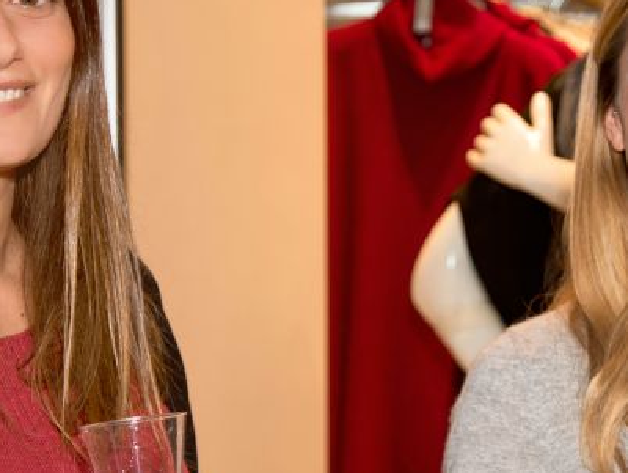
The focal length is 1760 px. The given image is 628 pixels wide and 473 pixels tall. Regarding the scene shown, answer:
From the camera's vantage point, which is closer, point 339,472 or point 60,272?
point 60,272

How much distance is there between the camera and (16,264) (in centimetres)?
173

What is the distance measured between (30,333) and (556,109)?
57.2 inches

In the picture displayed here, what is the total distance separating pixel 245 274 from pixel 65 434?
4.15ft

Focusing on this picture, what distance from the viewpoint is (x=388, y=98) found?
3.50 metres

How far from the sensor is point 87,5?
1.70 m

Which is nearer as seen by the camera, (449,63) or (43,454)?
(43,454)

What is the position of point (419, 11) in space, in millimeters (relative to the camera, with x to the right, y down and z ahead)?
(211, -447, 3521)

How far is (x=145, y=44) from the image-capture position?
2.58 metres

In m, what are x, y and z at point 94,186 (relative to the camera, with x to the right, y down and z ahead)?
(-0.22, -0.05, 1.76)

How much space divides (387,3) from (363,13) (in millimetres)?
450

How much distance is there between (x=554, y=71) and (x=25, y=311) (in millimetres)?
1939

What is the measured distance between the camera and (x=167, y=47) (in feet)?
8.64

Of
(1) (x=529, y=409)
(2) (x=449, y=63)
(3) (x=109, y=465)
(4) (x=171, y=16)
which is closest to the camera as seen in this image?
(3) (x=109, y=465)

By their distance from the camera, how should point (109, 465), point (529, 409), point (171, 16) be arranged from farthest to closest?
point (171, 16)
point (529, 409)
point (109, 465)

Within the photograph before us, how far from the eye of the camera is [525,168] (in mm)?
2814

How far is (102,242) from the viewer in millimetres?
1759

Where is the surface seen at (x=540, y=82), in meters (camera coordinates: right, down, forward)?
(0.44, -0.30, 3.41)

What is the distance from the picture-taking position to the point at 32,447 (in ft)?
5.22

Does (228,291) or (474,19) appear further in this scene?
(474,19)

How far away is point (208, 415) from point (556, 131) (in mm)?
742

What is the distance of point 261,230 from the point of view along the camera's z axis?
2.92m

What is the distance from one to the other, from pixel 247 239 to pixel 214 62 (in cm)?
30
